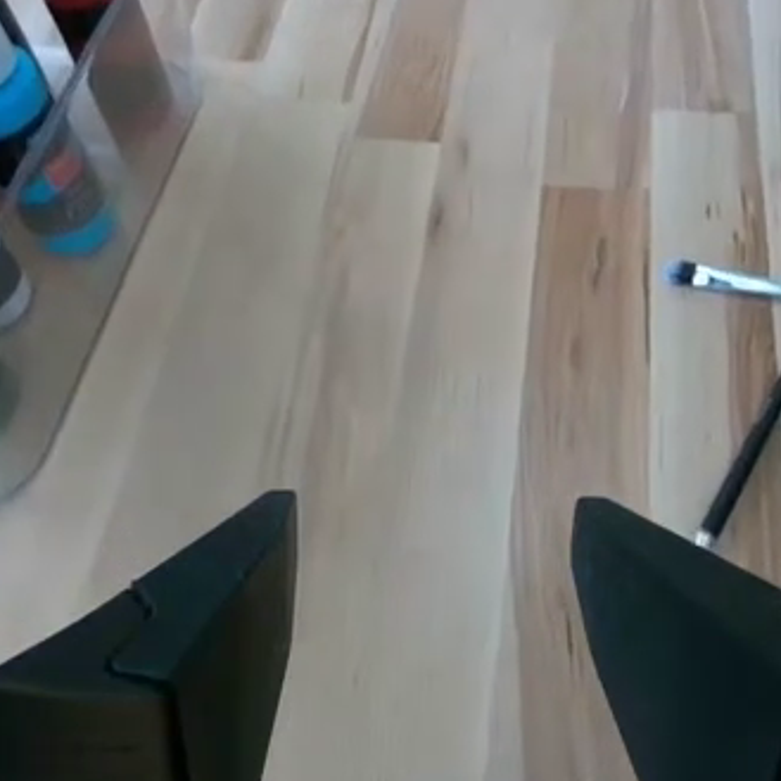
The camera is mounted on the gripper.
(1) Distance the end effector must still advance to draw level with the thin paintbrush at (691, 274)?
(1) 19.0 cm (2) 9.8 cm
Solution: 1
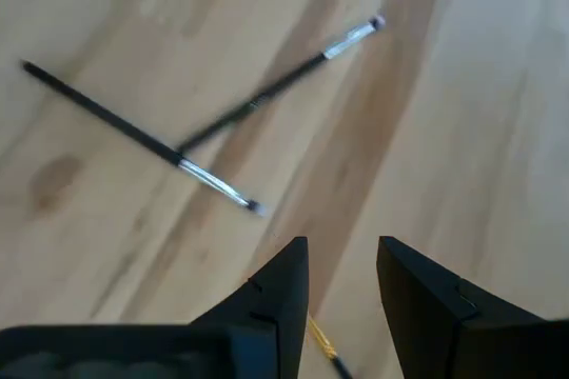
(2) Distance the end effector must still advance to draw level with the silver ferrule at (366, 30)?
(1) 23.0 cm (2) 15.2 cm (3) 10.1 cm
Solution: 2
